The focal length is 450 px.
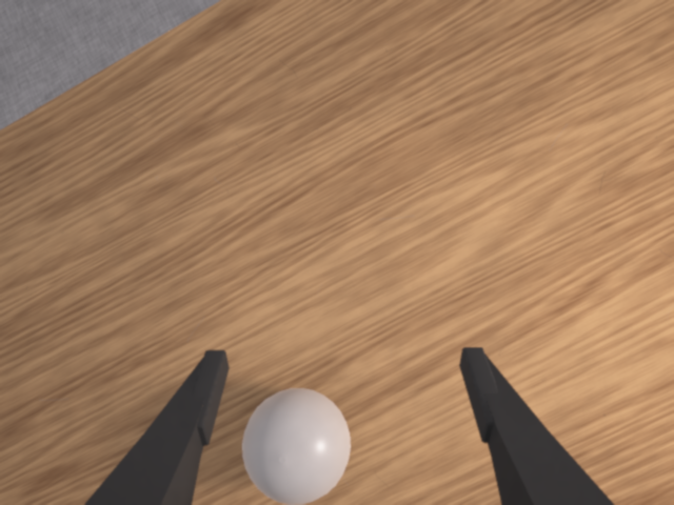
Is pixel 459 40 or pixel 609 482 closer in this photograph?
pixel 609 482

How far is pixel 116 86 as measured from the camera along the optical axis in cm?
38.2

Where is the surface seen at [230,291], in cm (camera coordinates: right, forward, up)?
(-8.0, 34.0, -3.0)

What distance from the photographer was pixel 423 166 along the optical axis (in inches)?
13.03

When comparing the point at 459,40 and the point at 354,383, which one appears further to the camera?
the point at 459,40

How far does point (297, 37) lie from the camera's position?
36.2 centimetres

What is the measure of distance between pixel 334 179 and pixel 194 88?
142mm

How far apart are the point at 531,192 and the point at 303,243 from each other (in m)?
0.165

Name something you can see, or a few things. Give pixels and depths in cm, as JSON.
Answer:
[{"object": "ball", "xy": [296, 446], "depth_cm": 25.3}]

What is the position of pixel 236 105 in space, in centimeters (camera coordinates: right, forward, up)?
(-8.0, 36.2, 11.7)

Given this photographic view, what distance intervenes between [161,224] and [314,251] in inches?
4.92

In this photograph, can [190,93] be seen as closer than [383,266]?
No

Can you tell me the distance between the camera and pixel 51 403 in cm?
35.0

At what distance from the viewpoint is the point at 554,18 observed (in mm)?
332

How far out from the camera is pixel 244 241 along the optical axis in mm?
344

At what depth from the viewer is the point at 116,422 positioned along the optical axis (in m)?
0.340

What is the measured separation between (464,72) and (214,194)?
0.210 m

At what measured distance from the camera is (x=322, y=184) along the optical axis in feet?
1.119
